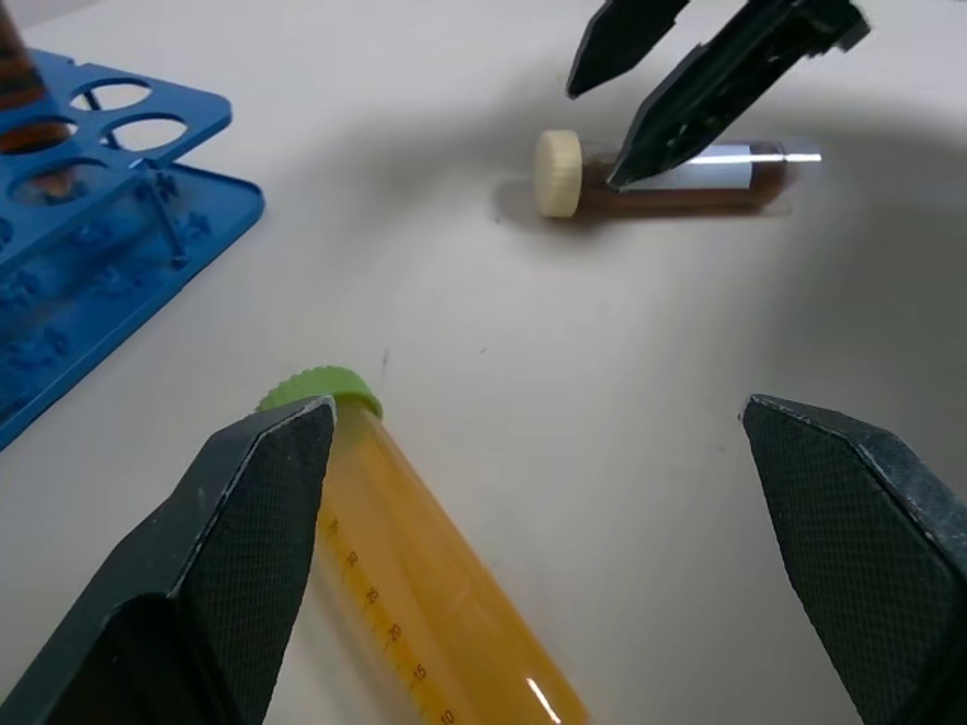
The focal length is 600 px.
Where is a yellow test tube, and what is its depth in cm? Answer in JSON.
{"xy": [472, 665], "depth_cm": 11.5}
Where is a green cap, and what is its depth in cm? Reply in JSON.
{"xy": [334, 381], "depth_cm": 15.1}
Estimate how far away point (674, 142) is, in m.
0.201
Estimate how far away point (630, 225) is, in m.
0.239
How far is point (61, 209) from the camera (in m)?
0.175
